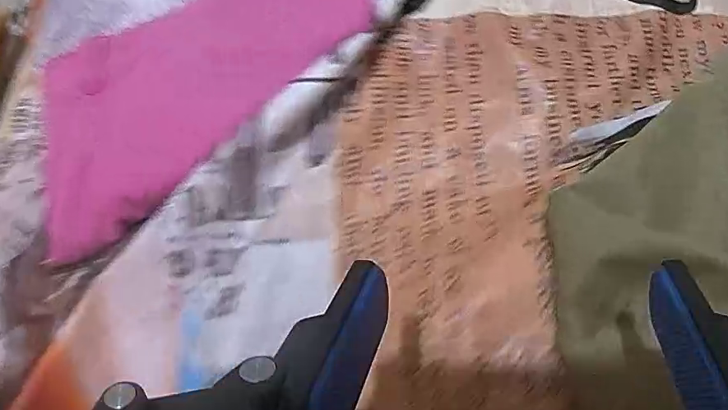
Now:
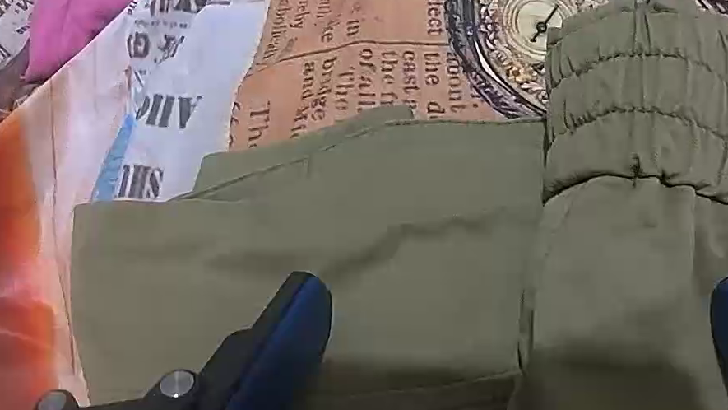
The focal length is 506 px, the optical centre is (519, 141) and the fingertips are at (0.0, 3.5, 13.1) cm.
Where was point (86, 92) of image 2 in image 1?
[130, 312]
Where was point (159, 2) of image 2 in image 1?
[193, 215]
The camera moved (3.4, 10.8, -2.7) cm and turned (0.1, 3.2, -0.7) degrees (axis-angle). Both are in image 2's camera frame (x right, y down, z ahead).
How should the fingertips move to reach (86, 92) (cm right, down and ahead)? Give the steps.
Same point in image 1: (130, 312)
Lens distortion: too large to triangulate
Depth by eye ≈ 19.8 cm
Right of the camera ≈ -23.5 cm
Down from the camera ≈ -2.6 cm
From the fingertips = (right, down, depth) - fingertips = (-23.5, -2.6, 19.8) - (0.0, 3.5, 13.1) = (-23.5, -6.1, 6.7) cm
Between the fingers? no
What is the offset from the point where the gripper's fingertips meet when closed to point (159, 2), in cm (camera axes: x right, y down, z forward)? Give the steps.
Same point in image 1: (193, 215)
Lens distortion: too large to triangulate
Depth by eye ≈ 21.7 cm
Right of the camera ≈ -19.7 cm
Down from the camera ≈ -7.6 cm
From the fingertips = (right, down, depth) - fingertips = (-19.7, -7.6, 21.7) - (0.0, 3.5, 13.1) = (-19.7, -11.1, 8.6) cm
Between the fingers? no
